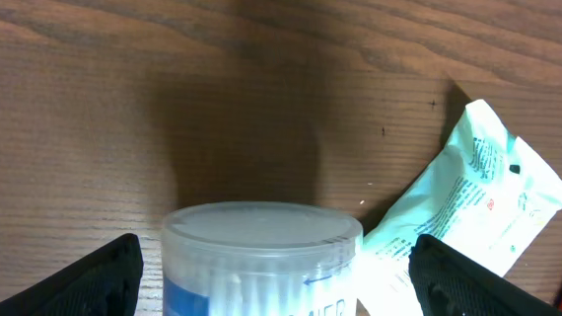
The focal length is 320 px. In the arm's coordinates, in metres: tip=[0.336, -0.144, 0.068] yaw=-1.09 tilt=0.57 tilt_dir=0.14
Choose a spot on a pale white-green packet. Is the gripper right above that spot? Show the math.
Pale white-green packet: at (486, 196)
Spot straight below the gripper: (271, 250)
Error right in the image ≈ 0.117 m
Error up in the image ≈ 0.011 m
Image right, in the arm's axes = (cos(yaw), sin(yaw)) = (cos(-1.09), sin(-1.09)) = (0.462, -0.887)
Image up, in the arm's axes = (-sin(yaw), cos(yaw)) = (0.887, 0.462)
Move = error right × image right + error up × image up = 0.117 × (0.462, -0.887) + 0.011 × (0.887, 0.462) = (0.064, -0.099) m
Target = tip + move = (0.336, -0.144) + (0.064, -0.099) = (0.400, -0.243) m
Distance to move = √(0.064² + (-0.099)²) = 0.118 m
Lined up (within 0.02 m)? 0.118 ≥ 0.02, so no
